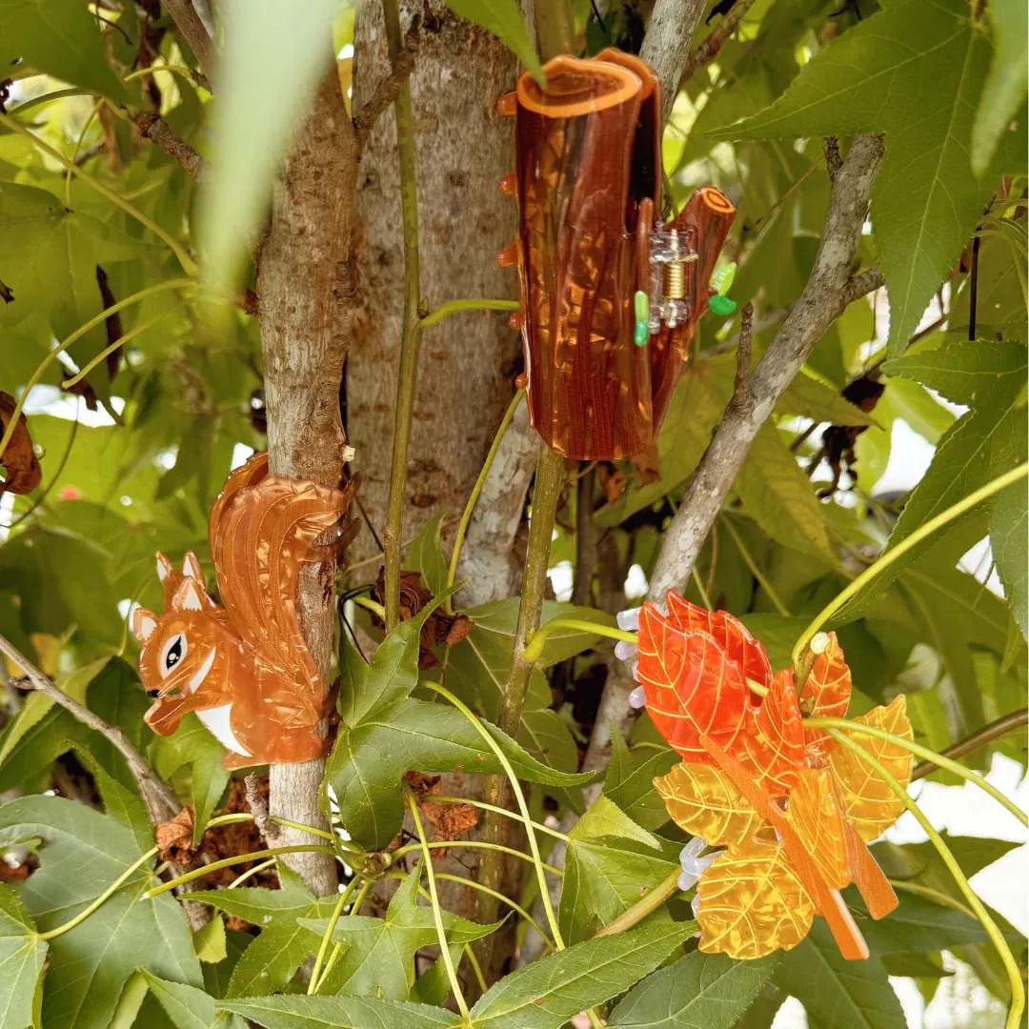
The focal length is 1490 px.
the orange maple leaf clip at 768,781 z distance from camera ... 365 mm.
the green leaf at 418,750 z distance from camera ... 413 mm.
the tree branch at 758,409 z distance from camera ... 440 mm.
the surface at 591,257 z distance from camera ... 351 mm.
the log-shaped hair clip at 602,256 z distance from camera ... 351 mm.
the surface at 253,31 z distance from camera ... 257 mm.
